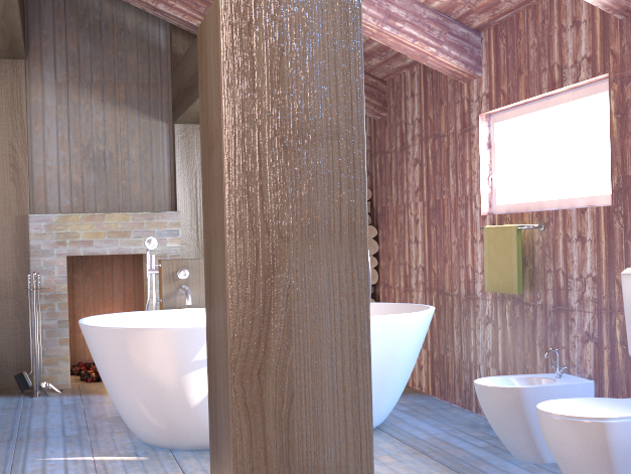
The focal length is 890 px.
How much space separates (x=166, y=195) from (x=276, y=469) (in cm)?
554

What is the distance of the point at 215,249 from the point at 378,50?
15.4 ft

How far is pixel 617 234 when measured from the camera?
400cm

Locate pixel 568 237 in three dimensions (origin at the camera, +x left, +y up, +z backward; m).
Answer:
(-1.20, 0.00, -4.37)

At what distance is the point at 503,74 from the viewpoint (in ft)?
16.2

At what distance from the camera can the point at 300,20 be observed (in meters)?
1.56

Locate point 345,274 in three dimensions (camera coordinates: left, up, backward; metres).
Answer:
(-0.05, -0.07, -1.58)

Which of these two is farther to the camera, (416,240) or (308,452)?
(416,240)

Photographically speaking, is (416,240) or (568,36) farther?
(416,240)

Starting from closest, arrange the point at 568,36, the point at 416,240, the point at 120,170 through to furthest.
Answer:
1. the point at 568,36
2. the point at 416,240
3. the point at 120,170

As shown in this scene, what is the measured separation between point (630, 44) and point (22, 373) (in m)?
4.49

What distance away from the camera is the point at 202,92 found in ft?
5.64

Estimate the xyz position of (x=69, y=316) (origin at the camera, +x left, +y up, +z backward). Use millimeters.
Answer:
(2193, -710, -7832)

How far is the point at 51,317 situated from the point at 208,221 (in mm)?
5116

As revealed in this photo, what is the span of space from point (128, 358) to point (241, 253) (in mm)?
2931

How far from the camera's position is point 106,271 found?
793cm

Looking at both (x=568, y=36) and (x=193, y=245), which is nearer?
(x=568, y=36)

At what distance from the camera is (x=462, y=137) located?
17.9 ft

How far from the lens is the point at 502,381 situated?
434 cm

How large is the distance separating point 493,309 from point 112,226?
9.72ft

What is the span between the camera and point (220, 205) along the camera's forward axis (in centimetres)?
156

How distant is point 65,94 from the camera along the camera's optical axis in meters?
6.71

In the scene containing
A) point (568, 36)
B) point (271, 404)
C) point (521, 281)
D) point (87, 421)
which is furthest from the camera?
point (87, 421)
